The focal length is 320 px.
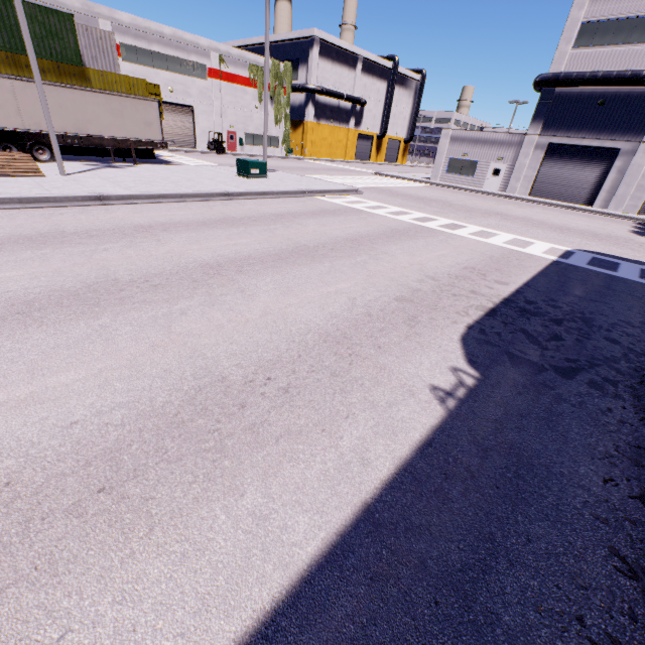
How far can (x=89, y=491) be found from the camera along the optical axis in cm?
264

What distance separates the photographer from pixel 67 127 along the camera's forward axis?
762 inches

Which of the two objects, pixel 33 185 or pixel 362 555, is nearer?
pixel 362 555

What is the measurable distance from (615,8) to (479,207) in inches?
728

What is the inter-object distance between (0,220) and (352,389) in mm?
10516

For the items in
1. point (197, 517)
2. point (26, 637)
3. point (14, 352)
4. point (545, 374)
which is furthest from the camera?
point (545, 374)

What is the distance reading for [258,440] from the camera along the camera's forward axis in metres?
3.25

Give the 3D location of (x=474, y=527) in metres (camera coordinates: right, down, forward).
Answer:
(1.28, 1.73, 2.72)

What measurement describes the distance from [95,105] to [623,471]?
92.2 feet

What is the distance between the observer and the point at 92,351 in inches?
166

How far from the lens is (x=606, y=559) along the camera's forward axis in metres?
2.60

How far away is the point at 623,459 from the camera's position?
3.55 m

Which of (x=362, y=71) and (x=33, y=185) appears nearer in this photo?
(x=33, y=185)

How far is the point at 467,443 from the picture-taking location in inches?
138

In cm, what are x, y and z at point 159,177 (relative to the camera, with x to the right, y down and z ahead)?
(-814, -723, 1612)

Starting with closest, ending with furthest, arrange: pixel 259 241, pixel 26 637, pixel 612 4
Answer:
1. pixel 26 637
2. pixel 259 241
3. pixel 612 4

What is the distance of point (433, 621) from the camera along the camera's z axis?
214cm

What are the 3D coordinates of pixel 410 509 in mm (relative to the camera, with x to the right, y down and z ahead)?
(765, 1621, 2797)

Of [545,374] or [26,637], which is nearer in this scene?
[26,637]

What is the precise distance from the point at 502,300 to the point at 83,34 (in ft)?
109

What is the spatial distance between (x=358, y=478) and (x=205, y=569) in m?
1.40

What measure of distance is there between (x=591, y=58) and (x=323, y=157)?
3743 centimetres

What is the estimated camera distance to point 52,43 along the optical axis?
67.4ft
